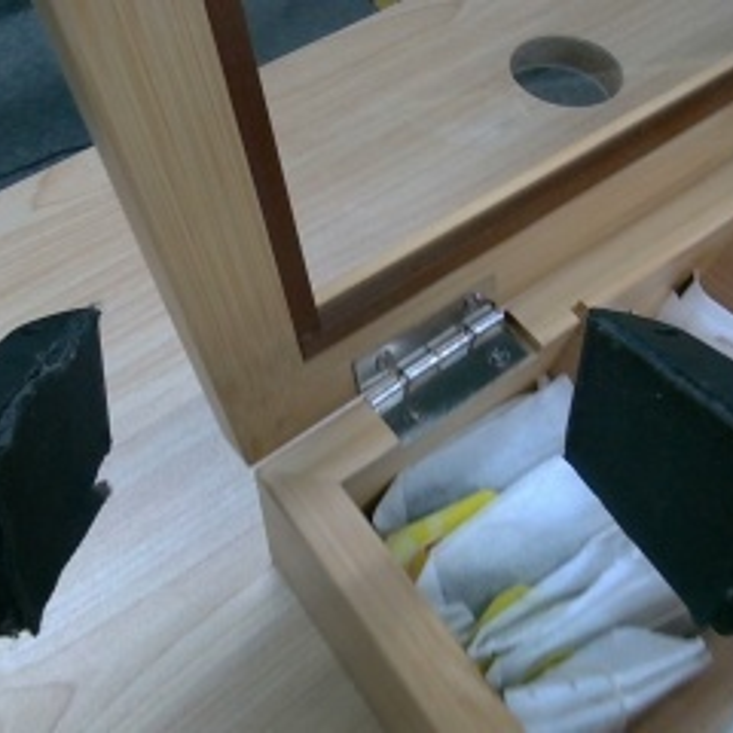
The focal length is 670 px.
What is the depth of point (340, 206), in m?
0.262
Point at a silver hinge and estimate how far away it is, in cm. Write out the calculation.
Position in the image: (438, 361)
Edges: (417, 328), (462, 401)
Size in the image = √((462 - 417)² + (401 - 328)²) = 86 px
Real size ≈ 1.8 cm
Distance from the camera = focal length × real size / size in the image = 670 × 1.8 / 86 = 14.0 cm
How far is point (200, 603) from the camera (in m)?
0.189
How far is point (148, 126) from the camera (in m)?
0.087
